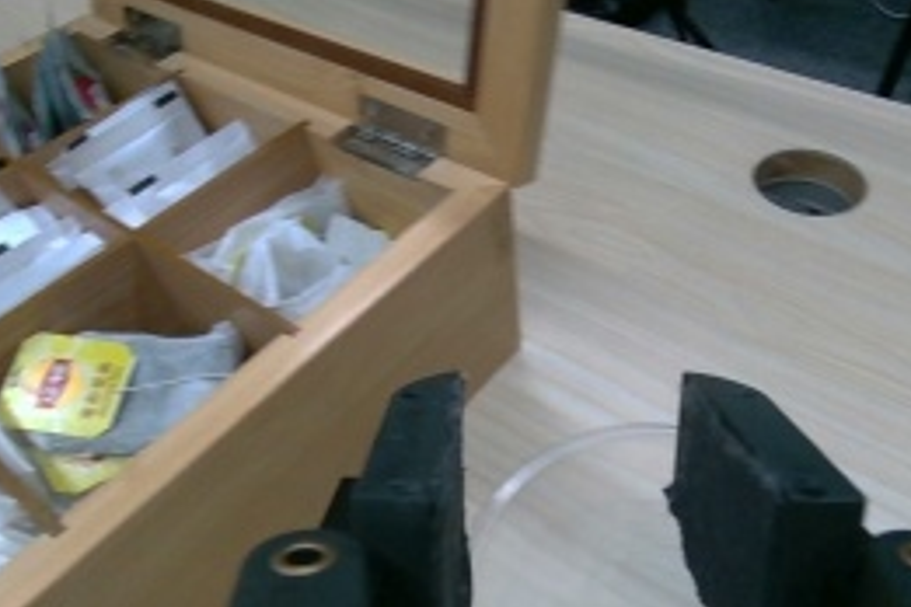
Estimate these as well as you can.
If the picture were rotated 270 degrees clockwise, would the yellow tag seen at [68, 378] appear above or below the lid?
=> below
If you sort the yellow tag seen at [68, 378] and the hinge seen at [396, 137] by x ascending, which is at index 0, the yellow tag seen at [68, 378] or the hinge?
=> the yellow tag
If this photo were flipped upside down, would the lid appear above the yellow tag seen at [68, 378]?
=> no
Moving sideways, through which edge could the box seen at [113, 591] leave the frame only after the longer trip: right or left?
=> right
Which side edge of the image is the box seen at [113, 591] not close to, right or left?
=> right
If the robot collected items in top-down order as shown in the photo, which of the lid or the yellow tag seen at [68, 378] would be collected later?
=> the yellow tag
